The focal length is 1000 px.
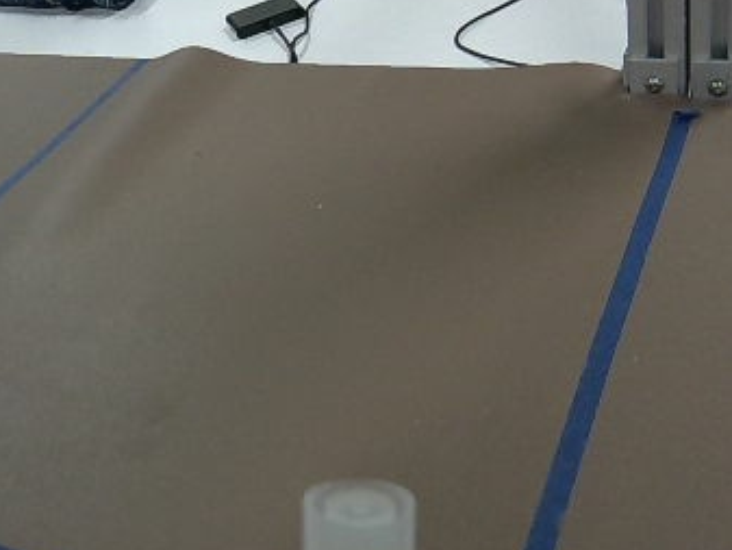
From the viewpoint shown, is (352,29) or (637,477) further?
(352,29)

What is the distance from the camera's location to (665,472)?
388 millimetres

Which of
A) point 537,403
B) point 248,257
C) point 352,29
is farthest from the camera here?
point 352,29

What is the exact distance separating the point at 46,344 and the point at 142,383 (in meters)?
0.069

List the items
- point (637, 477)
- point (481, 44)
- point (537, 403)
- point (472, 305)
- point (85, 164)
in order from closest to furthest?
point (637, 477) < point (537, 403) < point (472, 305) < point (85, 164) < point (481, 44)

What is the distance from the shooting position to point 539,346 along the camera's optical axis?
447 mm

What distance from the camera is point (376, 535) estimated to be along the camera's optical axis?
5.93 inches

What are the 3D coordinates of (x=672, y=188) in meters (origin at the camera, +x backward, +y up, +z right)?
(-0.514, 0.044, 0.152)

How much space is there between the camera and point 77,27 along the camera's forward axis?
110.7cm

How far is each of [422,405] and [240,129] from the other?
27.7cm

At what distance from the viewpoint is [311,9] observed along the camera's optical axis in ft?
3.345

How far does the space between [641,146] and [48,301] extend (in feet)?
1.081

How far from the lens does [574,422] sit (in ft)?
1.355

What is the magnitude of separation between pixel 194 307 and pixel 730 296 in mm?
251

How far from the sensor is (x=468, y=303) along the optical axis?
0.477 metres

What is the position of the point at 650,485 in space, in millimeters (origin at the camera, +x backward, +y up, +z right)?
(-386, -76, 103)

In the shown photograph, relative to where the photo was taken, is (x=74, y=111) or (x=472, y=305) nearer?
(x=472, y=305)

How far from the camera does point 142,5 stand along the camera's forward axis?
1.121 m

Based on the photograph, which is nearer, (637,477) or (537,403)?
(637,477)

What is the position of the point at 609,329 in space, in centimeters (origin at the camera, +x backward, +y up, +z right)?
(-44.8, -2.3, 10.4)

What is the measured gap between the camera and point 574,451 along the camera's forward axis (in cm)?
40.3

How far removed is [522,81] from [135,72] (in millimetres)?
294

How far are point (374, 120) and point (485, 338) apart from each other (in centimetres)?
20.8
